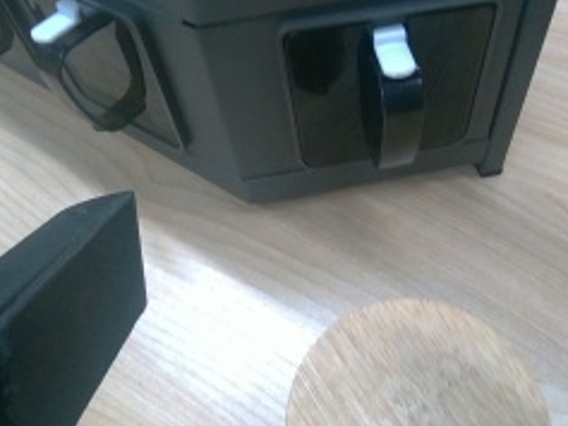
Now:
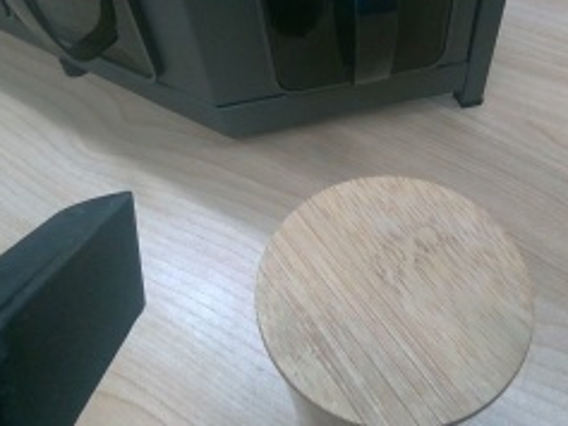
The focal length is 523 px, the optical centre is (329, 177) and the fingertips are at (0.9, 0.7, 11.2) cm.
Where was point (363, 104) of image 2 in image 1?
[384, 175]
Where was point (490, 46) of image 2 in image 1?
[511, 125]
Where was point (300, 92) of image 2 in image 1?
[323, 168]
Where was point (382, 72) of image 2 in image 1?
[407, 157]
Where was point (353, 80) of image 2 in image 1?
[378, 162]
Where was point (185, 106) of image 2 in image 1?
[210, 174]
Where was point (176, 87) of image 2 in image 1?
[202, 157]
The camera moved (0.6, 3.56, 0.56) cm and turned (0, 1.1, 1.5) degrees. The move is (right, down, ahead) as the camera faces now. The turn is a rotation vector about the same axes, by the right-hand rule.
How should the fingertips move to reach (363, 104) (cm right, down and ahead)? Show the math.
Same point in image 1: (384, 175)
Lens distortion: small
Without the rotation = (384, 175) rotated by (0, -1.1, -1.5) degrees = (374, 174)
Parallax in y = 174 − 104 = 70 px
Pixels from centre = 174 − 177 = -3 px
Depth = (focal length × move down − pixels from centre × move ahead) ÷ parallax = (523 × 3.56 − (-3) × 0.56) ÷ 70 = (1861.88 − (-1.68)) ÷ 70 = 1863.56 ÷ 70 = 26.6 cm
Right of the camera = (x − centre x) × depth ÷ focal length = (363 − 329) × 26.6 ÷ 523 = 1.7 cm
Down from the camera = (y − centre y) × depth ÷ focal length = (104 − 177) × 26.6 ÷ 523 = -3.7 cm
From the fingertips = (right, down, depth) − fingertips = (1.7, -3.7, 26.6) − (0.9, 0.7, 11.2) = (0.8, -4.4, 15.4) cm
Between the fingers? no
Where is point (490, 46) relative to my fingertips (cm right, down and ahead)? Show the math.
Same point in image 1: (511, 125)
Lens distortion: small
Without the rotation = (511, 125) rotated by (0, -1.1, -1.5) degrees = (498, 121)
Parallax in y = 121 − 46 = 75 px
Pixels from centre = 121 − 177 = -56 px
Depth = (focal length × move down − pixels from centre × move ahead) ÷ parallax = (523 × 3.56 − (-56) × 0.56) ÷ 75 = (1861.88 − (-31.36)) ÷ 75 = 1893.24 ÷ 75 = 25.2 cm
Right of the camera = (x − centre x) × depth ÷ focal length = (490 − 329) × 25.2 ÷ 523 = 7.8 cm
Down from the camera = (y − centre y) × depth ÷ focal length = (46 − 177) × 25.2 ÷ 523 = -6.3 cm
From the fingertips = (right, down, depth) − fingertips = (7.8, -6.3, 25.2) − (0.9, 0.7, 11.2) = (6.9, -7.0, 14.0) cm
Between the fingers? no
